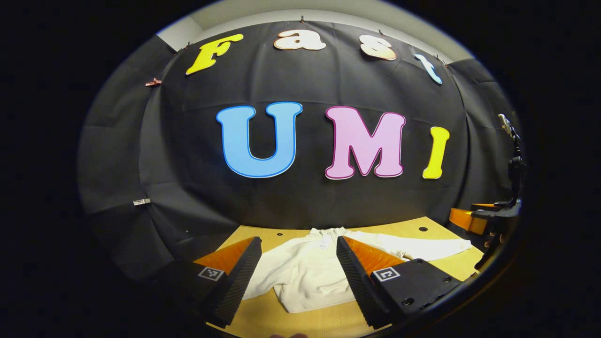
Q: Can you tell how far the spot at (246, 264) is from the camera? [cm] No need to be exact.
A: 9
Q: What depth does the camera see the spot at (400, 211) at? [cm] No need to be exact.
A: 61
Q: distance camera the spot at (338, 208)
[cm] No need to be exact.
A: 62
